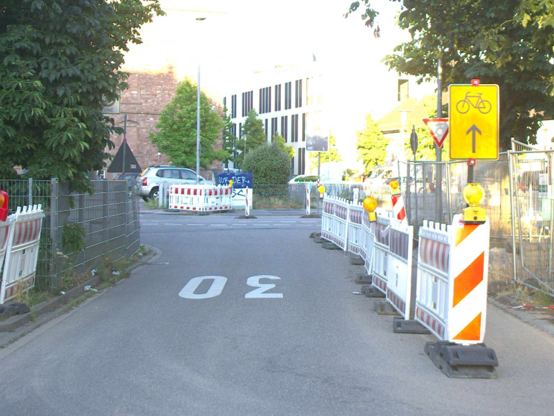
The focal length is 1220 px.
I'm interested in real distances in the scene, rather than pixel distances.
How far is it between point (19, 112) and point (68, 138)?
2.31ft

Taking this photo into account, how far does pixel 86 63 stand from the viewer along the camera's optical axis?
1658cm

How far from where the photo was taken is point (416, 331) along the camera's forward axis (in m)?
12.6

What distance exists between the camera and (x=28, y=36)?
15658mm

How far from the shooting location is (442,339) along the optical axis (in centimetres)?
1218

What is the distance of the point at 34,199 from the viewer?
15582 millimetres

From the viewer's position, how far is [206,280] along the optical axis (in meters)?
19.0

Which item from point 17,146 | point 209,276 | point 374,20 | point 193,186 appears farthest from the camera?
point 193,186

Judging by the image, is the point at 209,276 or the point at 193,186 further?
the point at 193,186

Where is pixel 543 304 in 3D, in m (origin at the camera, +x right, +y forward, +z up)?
(3.32, 15.19, -1.19)

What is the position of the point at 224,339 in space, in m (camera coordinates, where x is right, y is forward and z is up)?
(-0.51, 11.87, -1.27)

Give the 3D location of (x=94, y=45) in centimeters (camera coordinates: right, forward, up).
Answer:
(-263, 1755, 233)

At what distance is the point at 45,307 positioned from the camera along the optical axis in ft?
45.9

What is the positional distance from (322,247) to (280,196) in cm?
2763

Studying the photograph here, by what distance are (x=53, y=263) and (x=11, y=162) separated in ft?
4.60

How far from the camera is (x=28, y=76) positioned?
1583cm

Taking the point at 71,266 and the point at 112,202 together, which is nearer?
the point at 71,266

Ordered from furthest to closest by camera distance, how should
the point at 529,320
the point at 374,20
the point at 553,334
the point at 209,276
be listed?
the point at 209,276 > the point at 374,20 > the point at 529,320 > the point at 553,334

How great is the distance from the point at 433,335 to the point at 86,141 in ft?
18.1

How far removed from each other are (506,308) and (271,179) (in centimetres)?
4063

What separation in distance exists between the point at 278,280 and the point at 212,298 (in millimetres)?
2889

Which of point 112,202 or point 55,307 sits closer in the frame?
point 55,307

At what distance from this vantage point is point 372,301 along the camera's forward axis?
1590 cm
